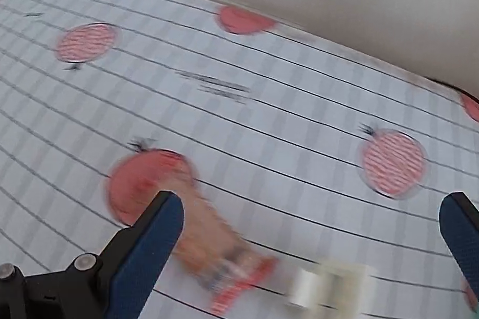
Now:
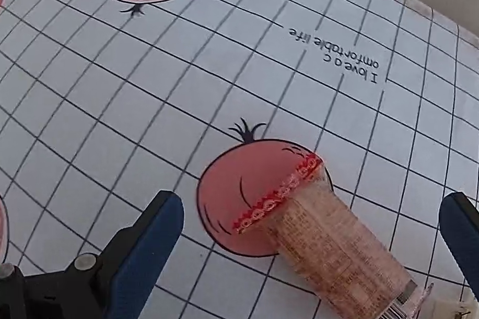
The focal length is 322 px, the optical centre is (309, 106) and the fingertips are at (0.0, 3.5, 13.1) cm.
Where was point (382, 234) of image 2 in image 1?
[234, 217]
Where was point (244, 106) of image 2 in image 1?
[140, 128]
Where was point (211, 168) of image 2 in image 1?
[116, 170]
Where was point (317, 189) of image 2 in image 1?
[182, 180]
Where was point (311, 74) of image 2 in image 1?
[189, 102]
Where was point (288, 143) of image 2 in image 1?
[167, 151]
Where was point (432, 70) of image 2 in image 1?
[300, 87]
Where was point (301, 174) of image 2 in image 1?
[172, 170]
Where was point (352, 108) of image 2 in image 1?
[219, 124]
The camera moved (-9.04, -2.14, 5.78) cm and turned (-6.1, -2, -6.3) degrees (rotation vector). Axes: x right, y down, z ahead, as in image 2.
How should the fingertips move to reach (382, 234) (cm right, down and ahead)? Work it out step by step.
Same point in image 1: (234, 217)
Lens distortion: too large to triangulate
Depth by eye ≈ 16.2 cm
Right of the camera ≈ 4.0 cm
Down from the camera ≈ 7.0 cm
Offset = (right, down, depth) − fingertips = (4.0, 7.0, 16.2) − (0.0, 3.5, 13.1) = (4.0, 3.5, 3.1) cm
Is that point where the fingertips would close? no
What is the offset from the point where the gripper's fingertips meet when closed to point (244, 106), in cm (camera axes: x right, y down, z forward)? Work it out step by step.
Same point in image 1: (140, 128)
Lens distortion: too large to triangulate
Depth by eye ≈ 17.8 cm
Right of the camera = (x − centre x) × depth / focal length = (244 − 309) × 17.8 / 322 = -3.6 cm
Down from the camera = (y − centre y) × depth / focal length = (106 − 106) × 17.8 / 322 = 0.0 cm
Offset = (right, down, depth) − fingertips = (-3.6, 0.0, 17.8) − (0.0, 3.5, 13.1) = (-3.6, -3.5, 4.7) cm
Is that point where the fingertips would close? no
